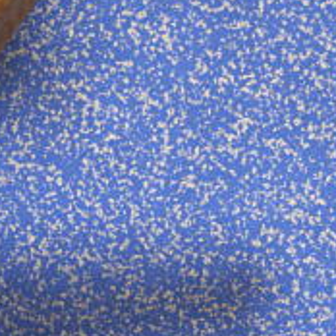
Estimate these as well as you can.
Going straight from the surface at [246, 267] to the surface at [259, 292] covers 0.8 centimetres.
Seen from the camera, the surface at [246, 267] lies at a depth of 19.9 centimetres.
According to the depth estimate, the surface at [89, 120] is 19.1 centimetres from the camera.
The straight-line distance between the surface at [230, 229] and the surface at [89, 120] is 4.5 centimetres.
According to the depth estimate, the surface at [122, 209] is 19.6 centimetres from the camera.
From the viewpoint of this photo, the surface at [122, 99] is 19.0 centimetres away.
